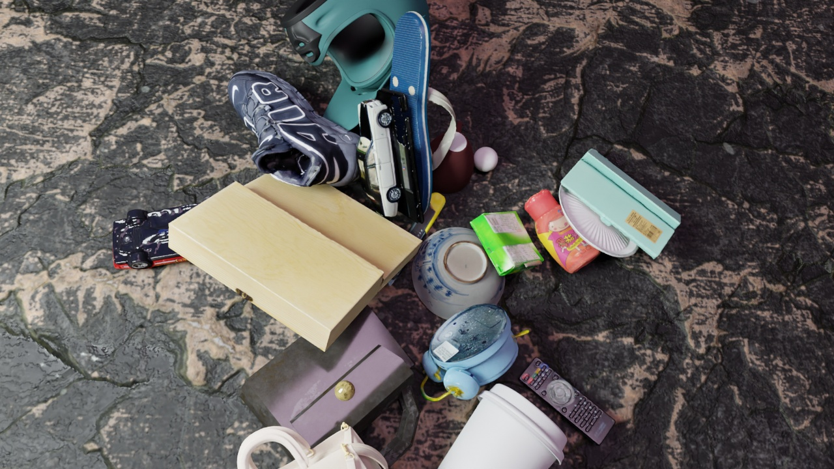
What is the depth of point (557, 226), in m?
0.913
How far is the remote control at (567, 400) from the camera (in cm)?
85.0
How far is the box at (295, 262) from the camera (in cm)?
81.4
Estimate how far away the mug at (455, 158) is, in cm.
94.5
